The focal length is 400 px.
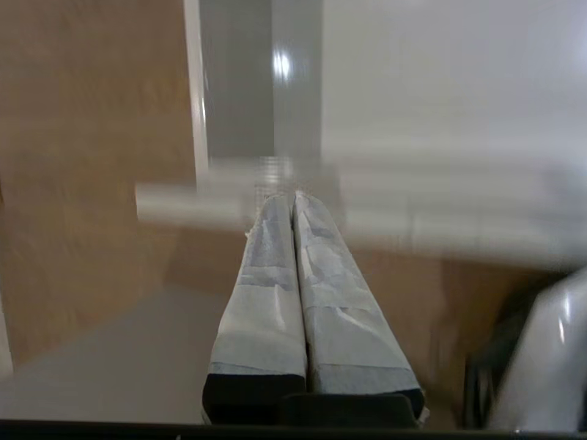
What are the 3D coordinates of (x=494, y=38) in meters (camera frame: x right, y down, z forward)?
(0.236, -0.214, 0.494)

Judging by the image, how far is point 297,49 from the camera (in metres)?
0.57

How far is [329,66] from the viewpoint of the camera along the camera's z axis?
22.42 inches

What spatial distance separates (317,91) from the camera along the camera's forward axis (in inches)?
23.07

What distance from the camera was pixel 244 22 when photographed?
1.377 ft

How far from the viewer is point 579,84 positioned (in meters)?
0.48

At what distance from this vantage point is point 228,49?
1.314 feet

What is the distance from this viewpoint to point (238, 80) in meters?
0.43

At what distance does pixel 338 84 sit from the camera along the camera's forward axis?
0.57 m

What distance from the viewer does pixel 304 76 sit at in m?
0.58
